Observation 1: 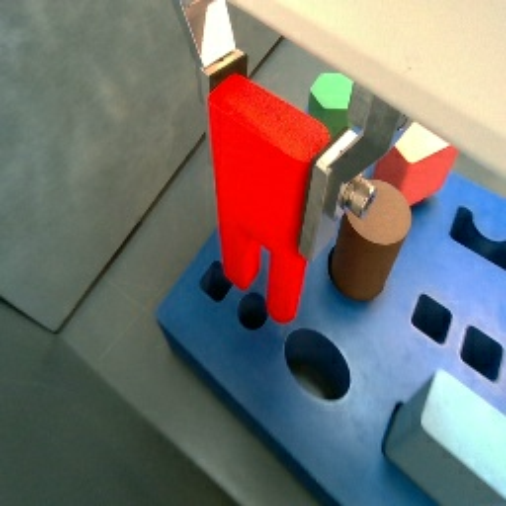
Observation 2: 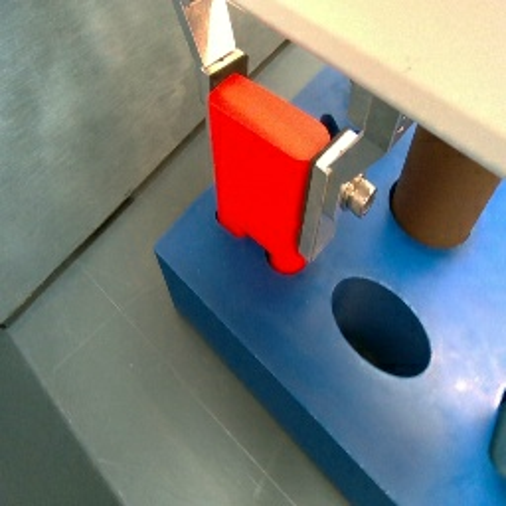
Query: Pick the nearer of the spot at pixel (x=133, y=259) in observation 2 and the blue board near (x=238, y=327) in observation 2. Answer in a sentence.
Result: Measured from the camera, the closer of the spot at pixel (x=133, y=259) in observation 2 and the blue board near (x=238, y=327) in observation 2 is the blue board near (x=238, y=327) in observation 2.
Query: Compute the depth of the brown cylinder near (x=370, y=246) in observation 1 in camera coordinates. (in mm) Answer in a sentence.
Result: The estimated depth of the brown cylinder near (x=370, y=246) in observation 1 from the camera is 184 millimetres.
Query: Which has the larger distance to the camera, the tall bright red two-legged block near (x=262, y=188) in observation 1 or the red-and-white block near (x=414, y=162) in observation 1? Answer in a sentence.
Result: Of the tall bright red two-legged block near (x=262, y=188) in observation 1 and the red-and-white block near (x=414, y=162) in observation 1, the camera is farther from the red-and-white block.
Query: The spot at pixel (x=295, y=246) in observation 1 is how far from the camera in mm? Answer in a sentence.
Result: The z-distance from the camera to the spot at pixel (x=295, y=246) in observation 1 is 138 millimetres.
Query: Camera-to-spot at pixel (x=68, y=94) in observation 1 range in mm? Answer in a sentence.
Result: The image puts the spot at pixel (x=68, y=94) in observation 1 at a depth of 287 millimetres.
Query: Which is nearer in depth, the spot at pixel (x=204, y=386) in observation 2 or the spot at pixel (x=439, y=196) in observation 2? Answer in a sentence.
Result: Comparing how far the spot at pixel (x=204, y=386) in observation 2 and the spot at pixel (x=439, y=196) in observation 2 are from the camera, the nearer is the spot at pixel (x=439, y=196) in observation 2.
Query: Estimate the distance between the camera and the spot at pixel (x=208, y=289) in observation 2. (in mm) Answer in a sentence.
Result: The spot at pixel (x=208, y=289) in observation 2 sits 152 millimetres from the camera.
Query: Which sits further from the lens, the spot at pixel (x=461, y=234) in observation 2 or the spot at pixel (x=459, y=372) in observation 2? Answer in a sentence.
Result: Of the spot at pixel (x=459, y=372) in observation 2 and the spot at pixel (x=461, y=234) in observation 2, the one sitting further away is the spot at pixel (x=461, y=234) in observation 2.
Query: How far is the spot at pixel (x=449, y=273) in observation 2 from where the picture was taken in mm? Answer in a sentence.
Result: The camera sees the spot at pixel (x=449, y=273) in observation 2 at a depth of 146 millimetres.
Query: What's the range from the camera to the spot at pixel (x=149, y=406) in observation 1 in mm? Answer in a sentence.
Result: The spot at pixel (x=149, y=406) in observation 1 lies at roughly 245 millimetres from the camera.
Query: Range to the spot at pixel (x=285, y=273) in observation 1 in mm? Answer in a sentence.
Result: In camera coordinates, the spot at pixel (x=285, y=273) in observation 1 has a depth of 151 millimetres.
